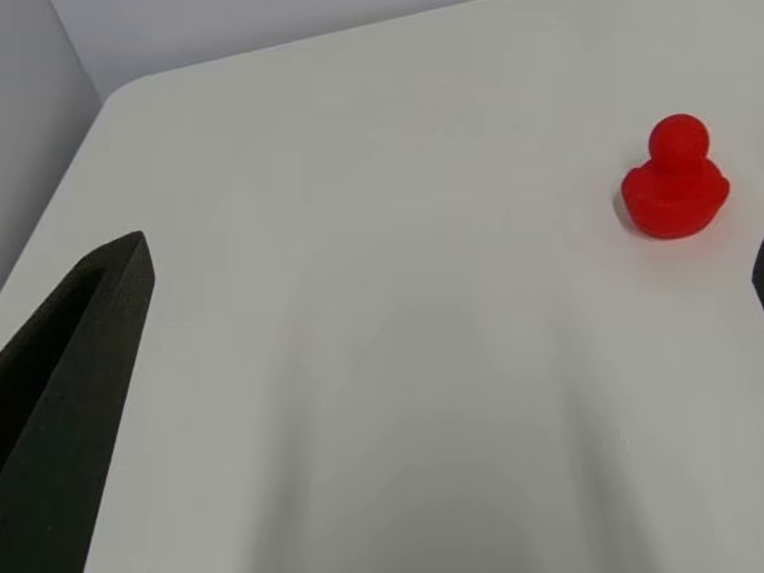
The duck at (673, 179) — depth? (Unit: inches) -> 13.5 inches
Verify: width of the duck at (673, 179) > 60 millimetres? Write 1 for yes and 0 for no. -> 0
